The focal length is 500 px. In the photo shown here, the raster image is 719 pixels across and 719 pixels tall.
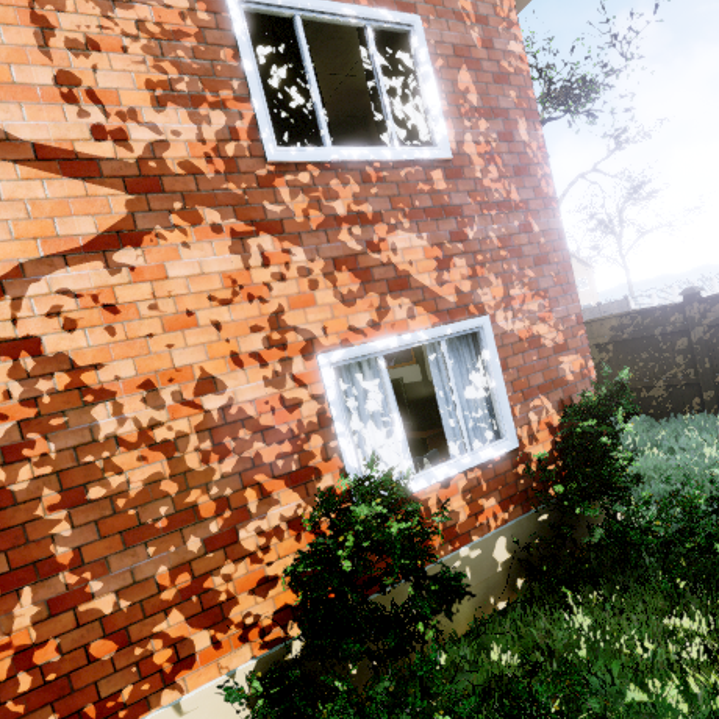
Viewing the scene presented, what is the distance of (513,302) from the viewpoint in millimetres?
5418

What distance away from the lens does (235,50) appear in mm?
4164

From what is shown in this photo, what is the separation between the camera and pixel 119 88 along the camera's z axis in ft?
12.0

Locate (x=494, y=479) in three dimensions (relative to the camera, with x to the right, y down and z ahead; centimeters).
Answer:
(136, 122, 499)

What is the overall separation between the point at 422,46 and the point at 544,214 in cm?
217

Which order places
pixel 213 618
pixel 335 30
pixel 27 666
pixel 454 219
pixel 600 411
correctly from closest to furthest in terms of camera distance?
pixel 27 666 < pixel 213 618 < pixel 600 411 < pixel 454 219 < pixel 335 30

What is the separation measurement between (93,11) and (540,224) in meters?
4.52

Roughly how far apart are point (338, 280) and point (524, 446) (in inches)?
104

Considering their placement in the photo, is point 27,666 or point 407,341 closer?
point 27,666

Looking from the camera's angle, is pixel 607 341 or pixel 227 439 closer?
pixel 227 439

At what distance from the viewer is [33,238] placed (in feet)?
10.7

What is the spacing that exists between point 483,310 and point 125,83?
3606mm

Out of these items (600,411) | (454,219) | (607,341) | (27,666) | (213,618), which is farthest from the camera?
(607,341)

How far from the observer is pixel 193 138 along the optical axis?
12.8 ft

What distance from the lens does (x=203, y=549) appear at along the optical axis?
11.5 ft

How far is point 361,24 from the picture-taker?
4.87 meters

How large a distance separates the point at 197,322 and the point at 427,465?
3.21 meters

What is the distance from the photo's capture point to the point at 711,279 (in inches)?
1729

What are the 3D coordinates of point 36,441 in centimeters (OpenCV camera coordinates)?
(-205, 53, 311)

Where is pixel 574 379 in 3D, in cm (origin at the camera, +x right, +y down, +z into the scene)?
(246, 24, 577)

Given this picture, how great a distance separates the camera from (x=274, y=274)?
408 centimetres

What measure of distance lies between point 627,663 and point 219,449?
3445 millimetres

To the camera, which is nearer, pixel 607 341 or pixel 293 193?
pixel 293 193
